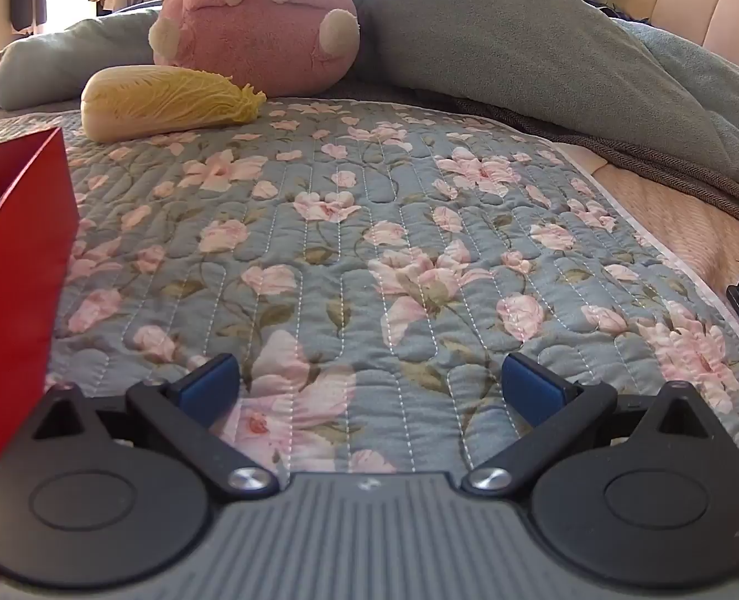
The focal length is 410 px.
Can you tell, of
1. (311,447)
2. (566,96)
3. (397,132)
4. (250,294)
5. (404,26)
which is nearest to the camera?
(311,447)

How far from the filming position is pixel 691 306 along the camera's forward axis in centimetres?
18.5

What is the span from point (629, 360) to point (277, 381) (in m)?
0.148

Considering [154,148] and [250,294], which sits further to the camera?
[154,148]

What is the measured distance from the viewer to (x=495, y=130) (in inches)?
16.12

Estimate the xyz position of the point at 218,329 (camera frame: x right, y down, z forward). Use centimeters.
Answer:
(-6.4, 1.4, 16.7)

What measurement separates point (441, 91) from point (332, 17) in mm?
197

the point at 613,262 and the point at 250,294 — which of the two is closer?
the point at 250,294

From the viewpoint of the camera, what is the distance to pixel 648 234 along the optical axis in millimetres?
259

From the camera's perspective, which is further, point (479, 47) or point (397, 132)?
point (479, 47)

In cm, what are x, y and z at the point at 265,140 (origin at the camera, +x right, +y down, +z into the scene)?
(-9.4, -14.2, 34.2)

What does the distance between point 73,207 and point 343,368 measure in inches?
8.00

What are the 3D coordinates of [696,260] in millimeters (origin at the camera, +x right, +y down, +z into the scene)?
(259, -24, 250)

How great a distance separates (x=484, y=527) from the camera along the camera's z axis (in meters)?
0.049

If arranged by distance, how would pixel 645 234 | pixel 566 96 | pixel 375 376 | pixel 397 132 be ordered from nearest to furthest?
pixel 375 376 < pixel 645 234 < pixel 397 132 < pixel 566 96

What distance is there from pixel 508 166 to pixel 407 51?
0.342 metres

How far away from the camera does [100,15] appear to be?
1.351 metres

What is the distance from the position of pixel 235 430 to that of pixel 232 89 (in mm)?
352

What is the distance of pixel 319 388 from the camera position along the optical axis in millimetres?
148

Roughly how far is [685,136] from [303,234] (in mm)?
498

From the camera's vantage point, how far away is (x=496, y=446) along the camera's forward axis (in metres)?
0.127

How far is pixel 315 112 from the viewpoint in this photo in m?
0.436

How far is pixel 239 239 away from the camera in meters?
0.220
